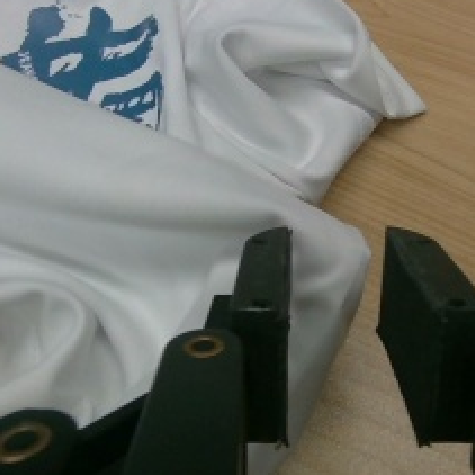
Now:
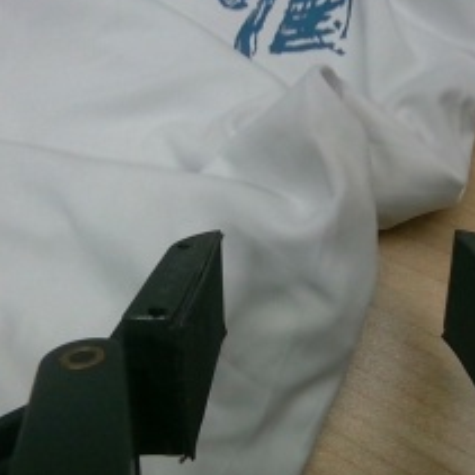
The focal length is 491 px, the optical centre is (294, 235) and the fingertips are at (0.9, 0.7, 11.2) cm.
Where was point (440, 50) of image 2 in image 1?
[238, 163]
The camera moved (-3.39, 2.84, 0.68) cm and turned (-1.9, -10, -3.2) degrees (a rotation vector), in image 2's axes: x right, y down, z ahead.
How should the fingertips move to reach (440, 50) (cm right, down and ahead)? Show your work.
In image 1: (238, 163)
Lens distortion: small
With the camera's turn undone = (238, 163) rotated by (1.9, 10, 3.2) degrees = (328, 146)
Shift in x = 328 - 440 = -112 px
Pixels from centre = 328 - 294 = 34 px
Depth = (focal length · move right - pixels from centre · move ahead) / shift = (491 · (-3.39) - 34 · 0.68) / (-112) = (-1664.49 - 23.12) / (-112) = -1687.61 / (-112) = 15.1 cm
Right of the camera = (x - centre x) · depth / focal length = (440 - 294) · 15.1 / 491 = 4.5 cm
Down from the camera = (y - centre y) · depth / focal length = (50 - 235) · 15.1 / 491 = -5.7 cm
Offset = (right, down, depth) - fingertips = (4.5, -5.7, 15.1) - (0.9, 0.7, 11.2) = (3.6, -6.4, 3.9) cm
Between the fingers? no
